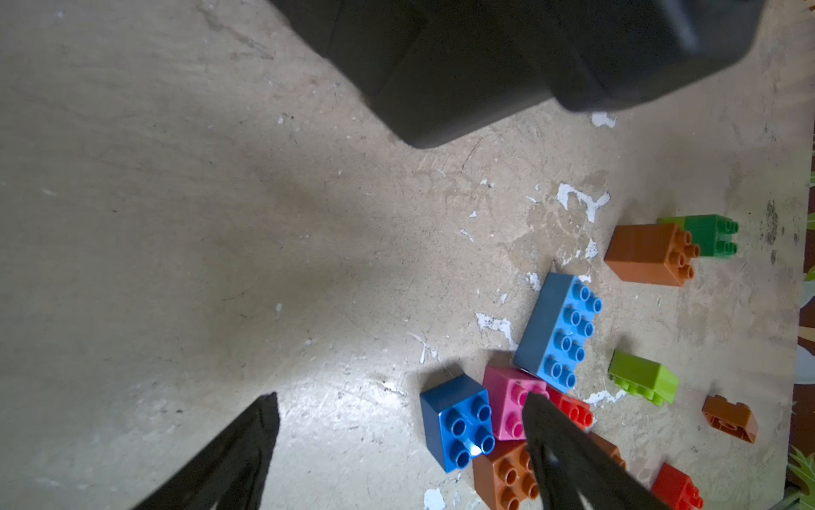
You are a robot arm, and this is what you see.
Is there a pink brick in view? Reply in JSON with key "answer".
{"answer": "yes"}
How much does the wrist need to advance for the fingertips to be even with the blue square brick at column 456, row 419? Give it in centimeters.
The axial distance from the jaws to the blue square brick at column 456, row 419 is 3cm.
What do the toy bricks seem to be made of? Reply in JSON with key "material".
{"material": "plastic"}
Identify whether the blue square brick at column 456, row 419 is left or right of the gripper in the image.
The side of the gripper that the blue square brick at column 456, row 419 is on is the right.
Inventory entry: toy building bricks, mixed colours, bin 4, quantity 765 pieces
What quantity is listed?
765 pieces
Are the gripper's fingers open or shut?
open
